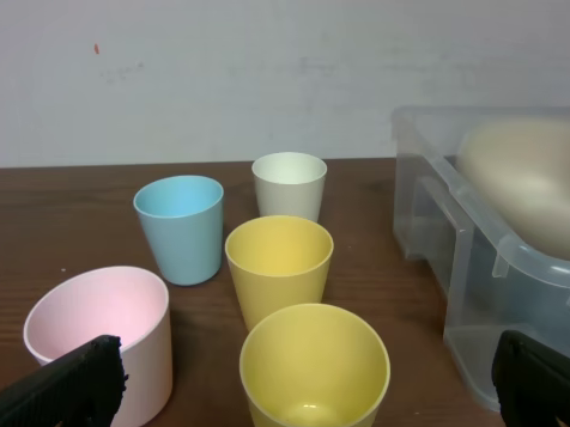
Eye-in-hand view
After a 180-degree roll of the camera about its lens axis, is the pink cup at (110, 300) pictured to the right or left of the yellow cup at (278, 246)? right
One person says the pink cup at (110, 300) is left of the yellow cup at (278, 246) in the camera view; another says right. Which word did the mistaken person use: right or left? right
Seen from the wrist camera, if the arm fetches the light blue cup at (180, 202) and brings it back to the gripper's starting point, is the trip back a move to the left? no
